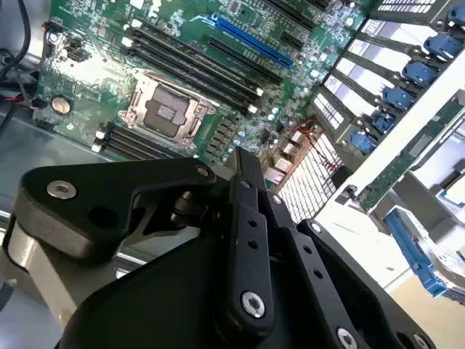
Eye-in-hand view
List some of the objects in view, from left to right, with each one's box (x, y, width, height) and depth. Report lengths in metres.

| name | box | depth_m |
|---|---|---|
| black cable | [0, 0, 31, 81] | 0.273 |
| green motherboard | [34, 0, 339, 163] | 0.324 |
| blue and silver bracket | [191, 14, 103, 55] | 0.292 |
| blue and silver bracket | [349, 131, 29, 22] | 0.227 |
| green circuit board card | [360, 101, 104, 111] | 0.344 |
| blue and silver bracket | [372, 112, 23, 22] | 0.221 |
| blue and silver bracket | [382, 87, 33, 24] | 0.209 |
| blue and silver bracket | [402, 61, 36, 27] | 0.200 |
| blue and silver bracket | [424, 33, 38, 27] | 0.190 |

